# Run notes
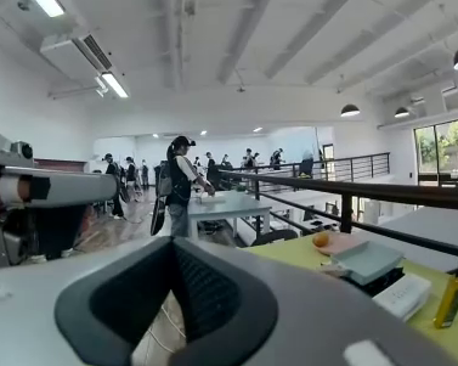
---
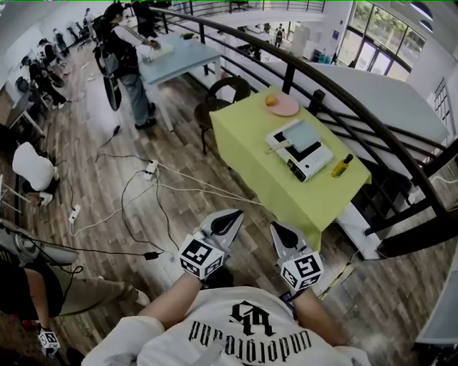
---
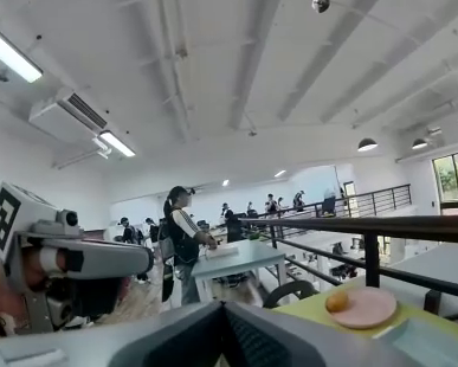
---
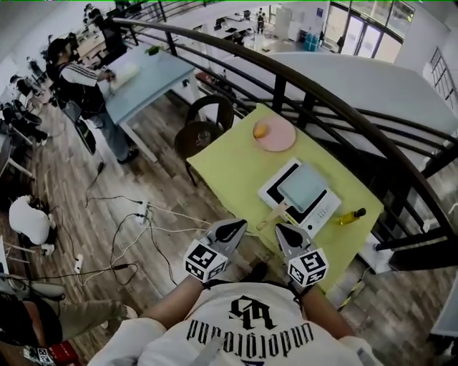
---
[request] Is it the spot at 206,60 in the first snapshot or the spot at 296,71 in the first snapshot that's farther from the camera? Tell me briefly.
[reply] The spot at 296,71 in the first snapshot, by depth.
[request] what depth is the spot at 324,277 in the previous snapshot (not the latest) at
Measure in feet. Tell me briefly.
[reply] 3.5 feet.
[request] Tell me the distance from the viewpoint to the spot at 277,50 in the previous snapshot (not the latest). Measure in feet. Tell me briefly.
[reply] Estimated at 9.3 feet.
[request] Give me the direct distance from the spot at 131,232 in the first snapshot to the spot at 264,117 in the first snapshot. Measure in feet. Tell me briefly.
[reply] Around 15.0 feet.
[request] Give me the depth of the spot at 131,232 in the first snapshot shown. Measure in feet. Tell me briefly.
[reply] About 10.2 feet.
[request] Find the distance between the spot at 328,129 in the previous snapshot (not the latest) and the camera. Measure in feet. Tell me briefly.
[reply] Somewhere near 17.5 feet.
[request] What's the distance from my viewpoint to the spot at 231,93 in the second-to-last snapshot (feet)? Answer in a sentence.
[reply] The spot at 231,93 in the second-to-last snapshot sits about 12.2 feet away.
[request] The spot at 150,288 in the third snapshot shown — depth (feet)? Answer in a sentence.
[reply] The depth is 10.0 feet.
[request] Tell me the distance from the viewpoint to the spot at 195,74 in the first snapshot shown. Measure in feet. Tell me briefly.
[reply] Looks like 13.7 feet.
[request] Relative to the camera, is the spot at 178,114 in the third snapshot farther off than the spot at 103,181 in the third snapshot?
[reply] nope
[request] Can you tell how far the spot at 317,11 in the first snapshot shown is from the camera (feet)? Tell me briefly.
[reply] Estimated at 8.4 feet.
